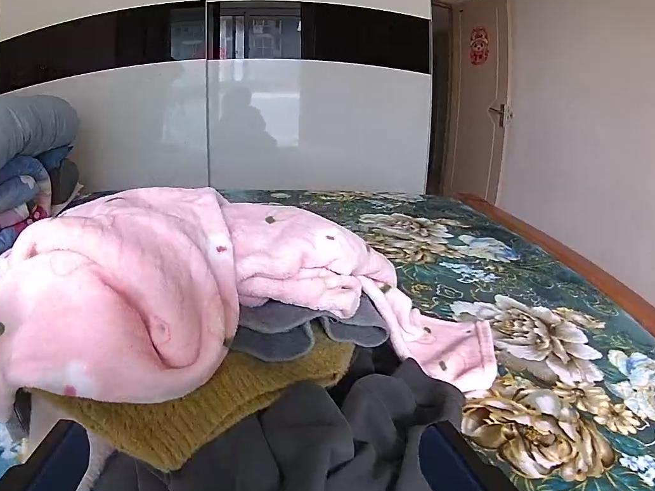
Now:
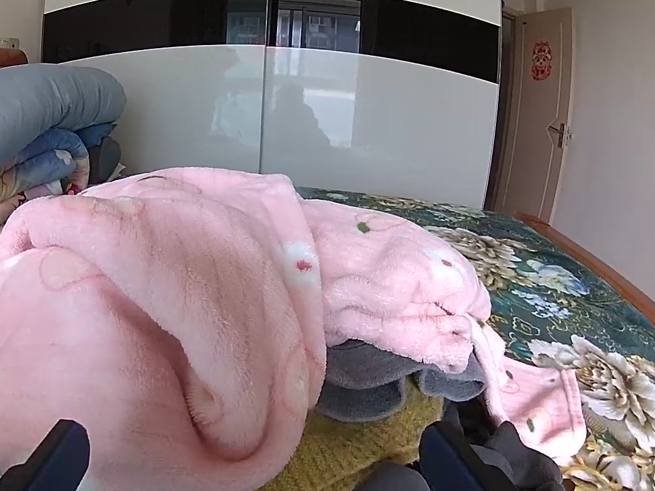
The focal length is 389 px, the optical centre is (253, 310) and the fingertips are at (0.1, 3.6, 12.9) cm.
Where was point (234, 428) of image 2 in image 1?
[178, 346]
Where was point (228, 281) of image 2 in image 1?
[168, 259]
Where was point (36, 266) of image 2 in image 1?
[47, 263]
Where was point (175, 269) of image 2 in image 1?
[136, 255]
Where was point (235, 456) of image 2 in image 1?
[180, 364]
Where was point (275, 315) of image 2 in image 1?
[198, 277]
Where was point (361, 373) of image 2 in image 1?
[274, 322]
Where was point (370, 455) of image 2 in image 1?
[286, 379]
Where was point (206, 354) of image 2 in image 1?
[157, 302]
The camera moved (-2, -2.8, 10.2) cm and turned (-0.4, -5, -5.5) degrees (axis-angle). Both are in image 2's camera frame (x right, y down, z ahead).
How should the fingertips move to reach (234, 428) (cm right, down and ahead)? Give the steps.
Match in image 1: (178, 346)
Lens distortion: small
With the camera's turn undone = (178, 346) rotated by (0.4, 5, 5.5) degrees = (210, 337)
Parallax in y = 337 - 428 = -91 px
Pixels from centre = 337 - 310 = 27 px
Depth = (focal length * move down - pixels from centre * move ahead) / parallax = (389 * (-2.8) - 27 * 10.2) / (-91) = (-1089.2 - 275.4) / (-91) = -1364.6 / (-91) = 15.0 cm
Right of the camera ~ -0.7 cm
Down from the camera ~ 4.7 cm
From the fingertips = (right, down, depth) - fingertips = (-0.7, 4.7, 15.0) - (0.1, 3.6, 12.9) = (-0.8, 1.1, 2.1) cm
Between the fingers? no
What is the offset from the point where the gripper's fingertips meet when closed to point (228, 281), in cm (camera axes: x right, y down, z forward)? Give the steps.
Match in image 1: (168, 259)
Lens distortion: small
With the camera's turn undone = (168, 259) rotated by (0.4, 5, 5.5) degrees = (208, 251)
Parallax in y = 251 - 281 = -30 px
Pixels from centre = 251 - 310 = -59 px
Depth = (focal length * move down - pixels from centre * move ahead) / parallax = (389 * (-2.8) - (-59) * 10.2) / (-30) = (-1089.2 - (-601.8)) / (-30) = -487.4 / (-30) = 16.2 cm
Right of the camera = (x - centre x) * depth / focal length = (228 - 253) * 16.2 / 389 = -1.0 cm
Down from the camera = (y - centre y) * depth / focal length = (281 - 310) * 16.2 / 389 = -1.2 cm
From the fingertips = (right, down, depth) - fingertips = (-1.0, -1.2, 16.2) - (0.1, 3.6, 12.9) = (-1.1, -4.8, 3.3) cm
Between the fingers? no
